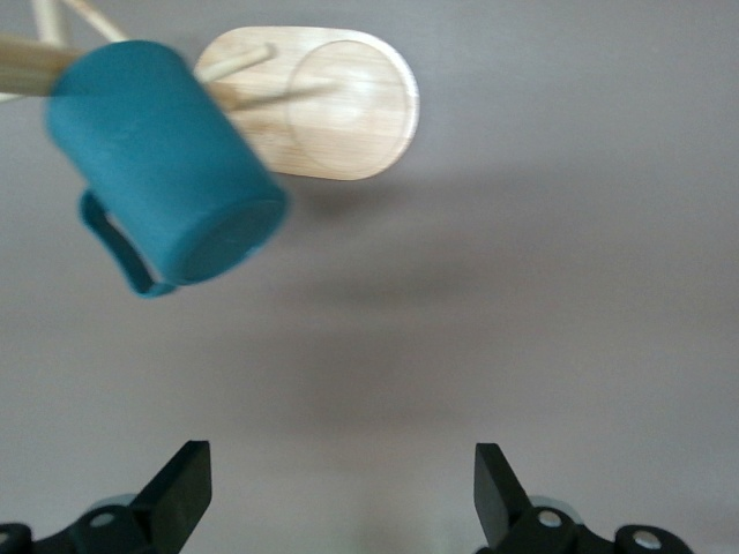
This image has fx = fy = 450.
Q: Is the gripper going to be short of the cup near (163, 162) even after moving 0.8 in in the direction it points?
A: Yep.
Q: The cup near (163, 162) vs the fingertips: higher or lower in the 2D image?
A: The cup near (163, 162) is higher in the 2D image.
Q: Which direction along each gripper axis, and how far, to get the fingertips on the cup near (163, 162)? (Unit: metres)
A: The gripper should go 0.083 m to the left, 0.112 m up and 0.044 m forward.
